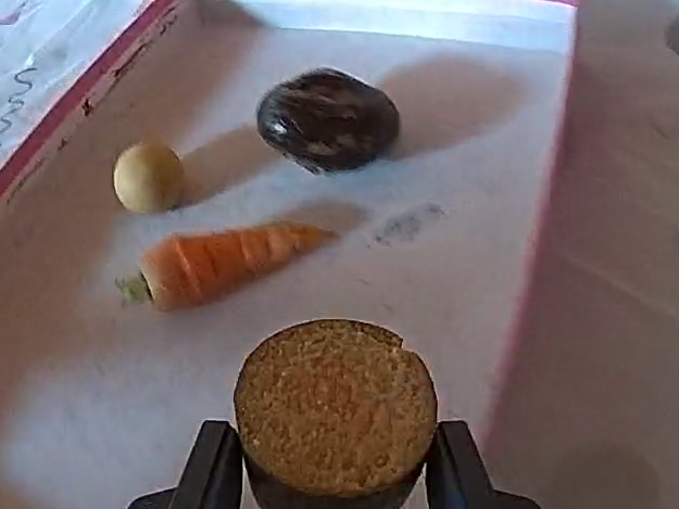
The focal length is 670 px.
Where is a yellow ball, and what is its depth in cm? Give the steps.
Pixel: (149, 178)
Endpoints: (149, 141), (149, 214)
Apparent span = 214 - 141 = 73 px
Physical span: about 2.5 cm
Distance = focal length * physical span / apparent span = 670 * 2.5 / 73 = 22.9 cm
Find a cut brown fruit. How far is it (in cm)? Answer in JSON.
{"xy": [335, 428], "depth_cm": 11.0}
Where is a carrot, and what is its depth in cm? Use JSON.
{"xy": [228, 261], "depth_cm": 19.8}
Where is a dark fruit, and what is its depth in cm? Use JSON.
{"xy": [328, 119], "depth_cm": 20.9}
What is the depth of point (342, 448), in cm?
10.7
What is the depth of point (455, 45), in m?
0.265
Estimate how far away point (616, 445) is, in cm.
15.8
